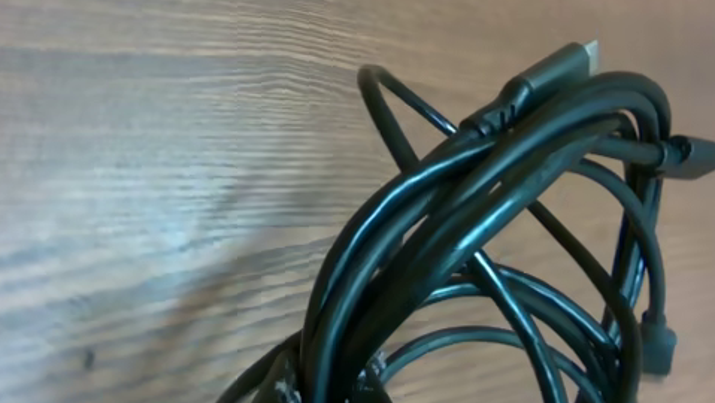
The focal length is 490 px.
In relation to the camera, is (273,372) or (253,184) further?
(253,184)

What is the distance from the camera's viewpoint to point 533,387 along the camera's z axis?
0.304 meters

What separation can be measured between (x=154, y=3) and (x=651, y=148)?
9.49 inches

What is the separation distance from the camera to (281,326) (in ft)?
0.804

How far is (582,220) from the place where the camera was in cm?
35.5

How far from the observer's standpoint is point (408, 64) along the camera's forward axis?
317 mm

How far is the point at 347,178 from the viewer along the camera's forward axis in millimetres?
280

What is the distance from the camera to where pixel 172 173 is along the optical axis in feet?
0.781

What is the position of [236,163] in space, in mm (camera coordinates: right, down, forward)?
(-64, -20, 253)

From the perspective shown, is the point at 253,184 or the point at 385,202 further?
the point at 253,184

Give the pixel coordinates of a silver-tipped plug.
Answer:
[559,69]

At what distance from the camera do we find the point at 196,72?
25.5 centimetres

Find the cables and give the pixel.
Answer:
(497,194)

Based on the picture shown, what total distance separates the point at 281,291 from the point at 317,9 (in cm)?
17.1

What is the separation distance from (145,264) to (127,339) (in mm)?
34

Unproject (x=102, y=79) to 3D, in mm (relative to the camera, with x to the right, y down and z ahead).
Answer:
(-126, -60, 233)

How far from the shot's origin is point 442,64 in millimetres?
329

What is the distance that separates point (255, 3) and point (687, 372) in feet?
1.304
